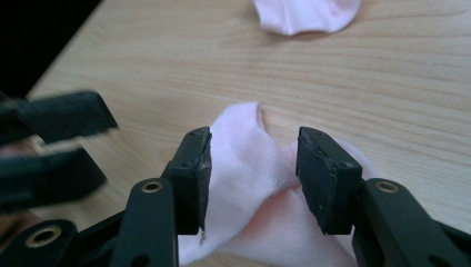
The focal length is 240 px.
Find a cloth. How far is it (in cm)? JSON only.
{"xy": [290, 17], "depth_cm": 16.4}
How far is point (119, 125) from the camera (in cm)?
21.9
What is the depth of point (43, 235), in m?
0.053
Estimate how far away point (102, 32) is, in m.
0.347
